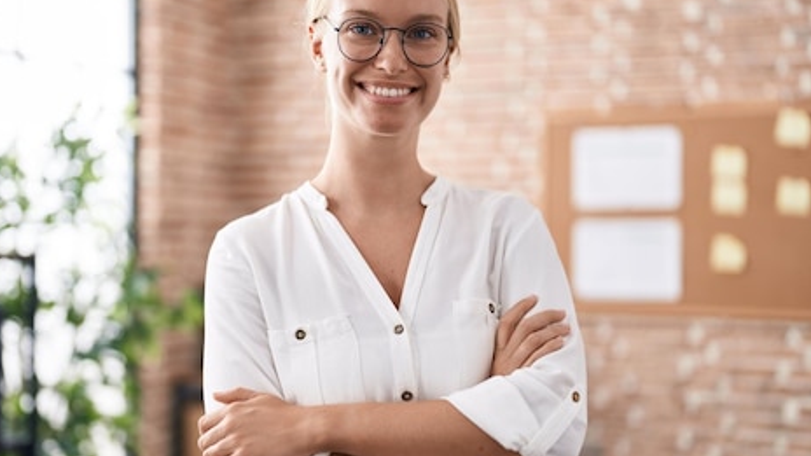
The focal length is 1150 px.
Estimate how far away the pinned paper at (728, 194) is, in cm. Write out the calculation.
Endpoints: (728, 178), (728, 215)
Physical span ≈ 15.1 cm
Span in pixels = 215 - 178 = 37 px
Distance = focal length × physical span / span in pixels = 1150 × 15.1 / 37 = 469.3 cm
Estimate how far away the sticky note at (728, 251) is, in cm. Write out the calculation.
Endpoints: (727, 233), (728, 274)
Physical span ≈ 16.7 cm
Span in pixels = √((728 - 727)² + (274 - 233)²) = 41 px
Distance = focal length × physical span / span in pixels = 1150 × 16.7 / 41 = 468.4 cm
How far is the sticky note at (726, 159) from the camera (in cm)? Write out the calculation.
Endpoints: (710, 161), (747, 161)
Physical span ≈ 15.0 cm
Span in pixels = 747 - 710 = 37 px
Distance = focal length × physical span / span in pixels = 1150 × 15.0 / 37 = 466.2 cm
